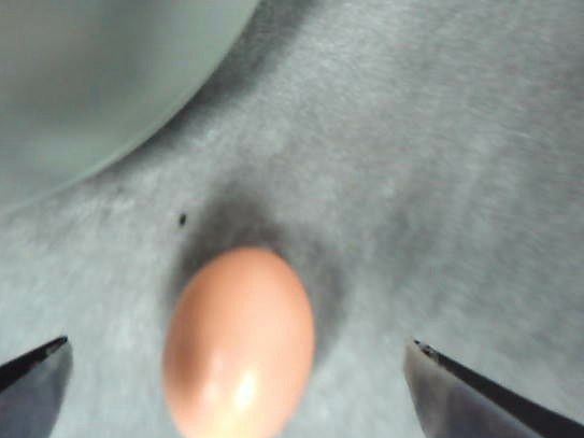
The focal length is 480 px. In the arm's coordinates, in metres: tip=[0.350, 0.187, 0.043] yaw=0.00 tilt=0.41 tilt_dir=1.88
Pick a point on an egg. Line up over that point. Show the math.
Egg: at (237, 351)
Where the gripper would land: (248, 350)
Gap right in the image ≈ -0.002 m
Gap up in the image ≈ 0.001 m
Image right, in the arm's axes = (cos(yaw), sin(yaw)) = (cos(0.00), sin(0.00)) = (1.000, 0.000)
Image up, in the arm's axes = (-sin(yaw), cos(yaw)) = (0.000, 1.000)
Move = gap right * image right + gap up * image up = -0.002 * (1.000, 0.000) + 0.001 * (0.000, 1.000) = (-0.002, 0.001) m
Target = tip + move = (0.350, 0.187) + (-0.002, 0.001) = (0.348, 0.188) m
Length of the move = sqrt((-0.002)^2 + 0.001^2) = 0.002 m
Lined up already (within 0.02 m)? 0.002 < 0.02, so yes
